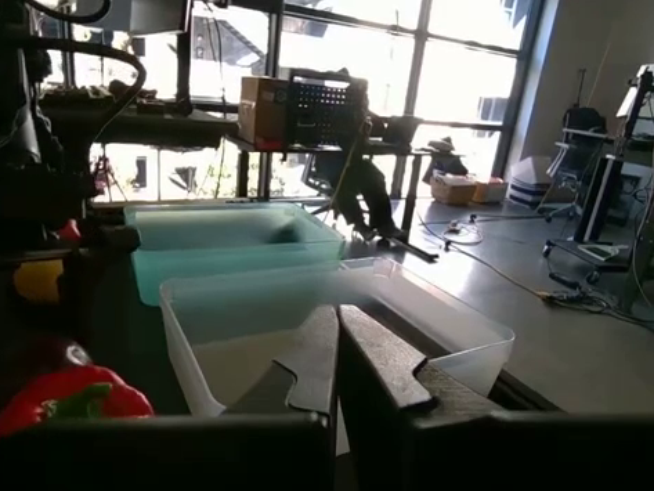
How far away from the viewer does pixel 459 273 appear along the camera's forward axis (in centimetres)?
322.4

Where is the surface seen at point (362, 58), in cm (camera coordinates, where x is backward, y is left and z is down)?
(-430.2, -33.7, -178.0)

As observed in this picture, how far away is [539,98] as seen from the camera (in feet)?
16.462

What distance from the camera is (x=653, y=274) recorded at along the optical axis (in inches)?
118.72

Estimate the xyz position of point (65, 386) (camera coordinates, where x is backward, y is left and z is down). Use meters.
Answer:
(-0.224, 0.136, 0.073)

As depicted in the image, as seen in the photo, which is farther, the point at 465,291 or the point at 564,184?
the point at 564,184

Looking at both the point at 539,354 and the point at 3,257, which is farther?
the point at 539,354

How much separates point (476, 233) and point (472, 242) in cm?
38.5

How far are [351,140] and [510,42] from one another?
3.174m

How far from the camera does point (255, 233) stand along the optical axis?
0.671 m

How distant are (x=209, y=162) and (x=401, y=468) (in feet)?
12.110

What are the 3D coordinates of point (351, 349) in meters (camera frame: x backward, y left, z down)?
(-0.084, -0.004, 0.019)

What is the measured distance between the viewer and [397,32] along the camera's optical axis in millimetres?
4340

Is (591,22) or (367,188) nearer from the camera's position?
(367,188)

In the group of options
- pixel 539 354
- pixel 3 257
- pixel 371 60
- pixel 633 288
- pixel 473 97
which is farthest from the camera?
pixel 473 97

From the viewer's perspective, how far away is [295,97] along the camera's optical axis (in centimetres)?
254.8

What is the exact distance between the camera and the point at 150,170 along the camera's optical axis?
3461mm

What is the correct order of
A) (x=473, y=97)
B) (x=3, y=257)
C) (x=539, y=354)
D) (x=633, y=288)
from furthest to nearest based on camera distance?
(x=473, y=97), (x=633, y=288), (x=539, y=354), (x=3, y=257)

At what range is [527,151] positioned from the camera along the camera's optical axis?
5235 mm

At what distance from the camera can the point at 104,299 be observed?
1.568 ft

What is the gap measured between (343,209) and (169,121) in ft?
7.341

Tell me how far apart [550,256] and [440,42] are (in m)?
2.392

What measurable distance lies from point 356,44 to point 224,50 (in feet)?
4.328
